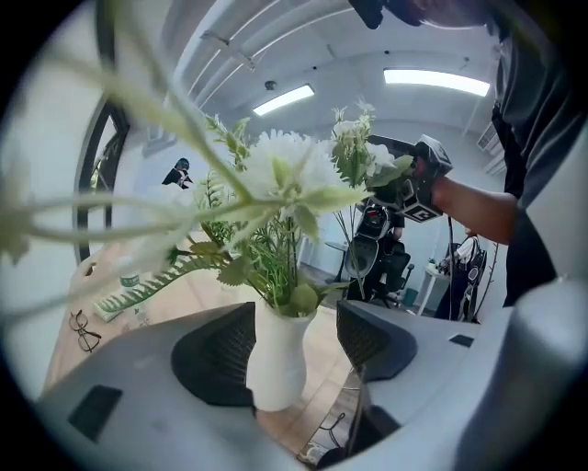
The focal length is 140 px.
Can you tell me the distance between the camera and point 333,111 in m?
2.149

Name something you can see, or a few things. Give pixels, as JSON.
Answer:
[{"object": "vase", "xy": [277, 361]}]

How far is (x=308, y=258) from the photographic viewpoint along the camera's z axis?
10.009 feet

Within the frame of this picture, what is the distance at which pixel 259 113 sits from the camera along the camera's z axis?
194.2 cm

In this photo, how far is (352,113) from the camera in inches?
82.23

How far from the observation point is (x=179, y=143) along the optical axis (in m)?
1.851

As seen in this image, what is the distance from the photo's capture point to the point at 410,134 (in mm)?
1771

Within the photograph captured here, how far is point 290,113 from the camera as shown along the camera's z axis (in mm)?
2384

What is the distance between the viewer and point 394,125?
6.244 ft
